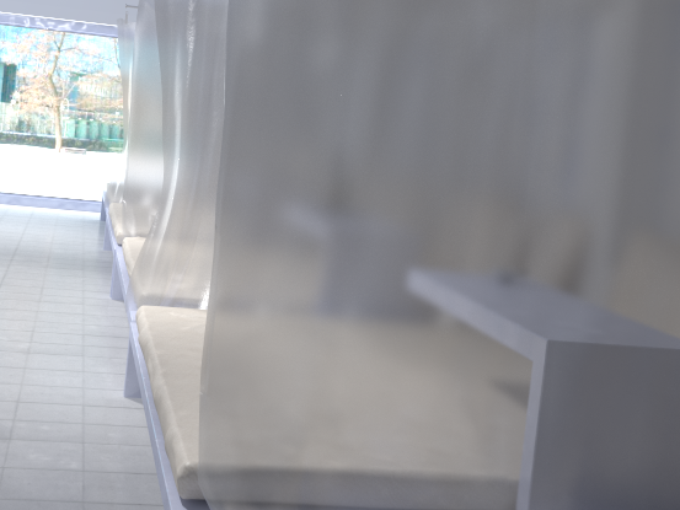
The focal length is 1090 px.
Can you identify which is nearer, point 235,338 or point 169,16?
point 235,338

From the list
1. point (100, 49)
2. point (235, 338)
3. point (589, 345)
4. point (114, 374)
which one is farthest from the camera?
point (100, 49)

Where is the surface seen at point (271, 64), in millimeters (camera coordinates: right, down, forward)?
(-142, -393, 2223)

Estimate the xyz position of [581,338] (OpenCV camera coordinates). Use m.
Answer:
(0.53, 0.18, 2.47)

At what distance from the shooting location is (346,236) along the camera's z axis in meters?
2.33

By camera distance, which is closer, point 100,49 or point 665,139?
point 665,139

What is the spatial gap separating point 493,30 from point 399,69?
23 centimetres

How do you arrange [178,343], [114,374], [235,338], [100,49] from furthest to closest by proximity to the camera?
[100,49]
[114,374]
[178,343]
[235,338]

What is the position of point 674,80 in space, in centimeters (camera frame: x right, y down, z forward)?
(75, -39, 246)

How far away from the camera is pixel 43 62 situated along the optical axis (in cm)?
1278

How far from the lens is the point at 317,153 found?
2286mm

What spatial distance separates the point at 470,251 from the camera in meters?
2.40

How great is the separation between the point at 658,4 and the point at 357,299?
0.93 metres

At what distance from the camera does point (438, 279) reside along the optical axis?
7.80 feet

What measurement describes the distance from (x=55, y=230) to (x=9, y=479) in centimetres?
651

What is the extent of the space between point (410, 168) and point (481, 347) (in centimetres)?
43

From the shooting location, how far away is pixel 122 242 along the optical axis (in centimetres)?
641

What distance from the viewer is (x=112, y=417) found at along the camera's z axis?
4144mm

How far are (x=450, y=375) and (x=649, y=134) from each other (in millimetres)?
694

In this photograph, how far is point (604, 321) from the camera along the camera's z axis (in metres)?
2.47

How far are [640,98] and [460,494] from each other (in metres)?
0.96

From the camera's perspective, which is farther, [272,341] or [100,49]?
[100,49]

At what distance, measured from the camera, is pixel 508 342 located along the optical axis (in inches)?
97.4
